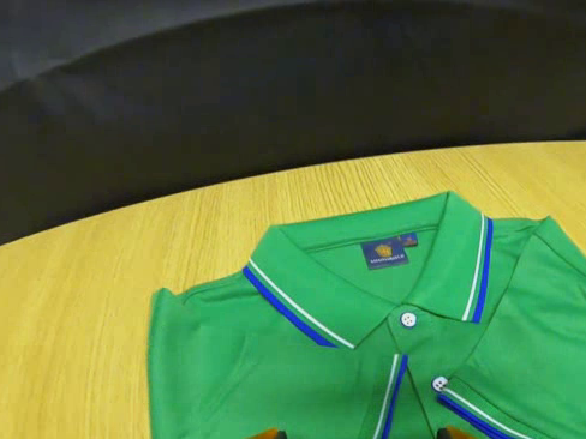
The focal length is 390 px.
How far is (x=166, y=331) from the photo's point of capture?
0.743 ft

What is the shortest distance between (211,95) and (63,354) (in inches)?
10.47

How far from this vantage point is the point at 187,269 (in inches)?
11.17

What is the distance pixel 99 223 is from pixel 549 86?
1.672 feet

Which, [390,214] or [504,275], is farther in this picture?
[390,214]

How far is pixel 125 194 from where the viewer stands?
0.376m

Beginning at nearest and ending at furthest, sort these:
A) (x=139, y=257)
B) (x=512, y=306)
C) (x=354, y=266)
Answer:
(x=512, y=306) → (x=354, y=266) → (x=139, y=257)

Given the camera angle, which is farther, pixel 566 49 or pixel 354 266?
pixel 566 49

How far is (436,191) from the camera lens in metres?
0.327

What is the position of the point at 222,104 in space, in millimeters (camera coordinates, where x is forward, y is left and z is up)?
(335, 67, 119)

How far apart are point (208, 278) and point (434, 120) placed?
10.86 inches

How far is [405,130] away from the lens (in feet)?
1.212

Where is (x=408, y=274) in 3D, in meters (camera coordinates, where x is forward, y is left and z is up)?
(0.233, -0.073, -0.039)

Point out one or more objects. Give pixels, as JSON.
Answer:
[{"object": "light wooden table", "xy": [24, 376]}]

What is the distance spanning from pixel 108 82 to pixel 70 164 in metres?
0.101

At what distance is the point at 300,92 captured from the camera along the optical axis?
1.104 ft

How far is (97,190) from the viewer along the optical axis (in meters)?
0.367

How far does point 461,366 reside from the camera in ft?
0.550
